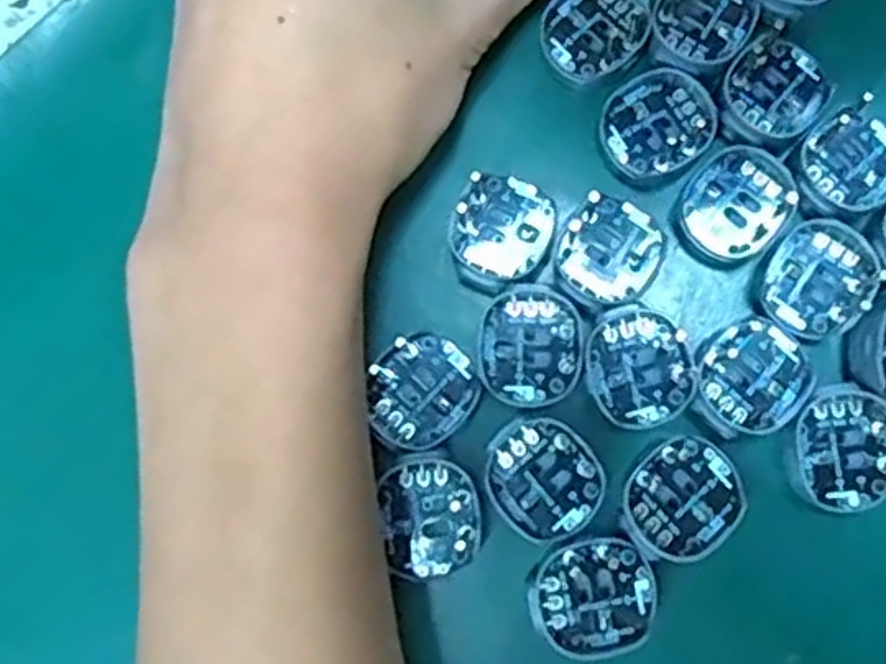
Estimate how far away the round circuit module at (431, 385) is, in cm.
22.0
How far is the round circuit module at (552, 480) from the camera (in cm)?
21.8
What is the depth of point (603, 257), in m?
0.225
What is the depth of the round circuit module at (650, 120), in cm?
23.3
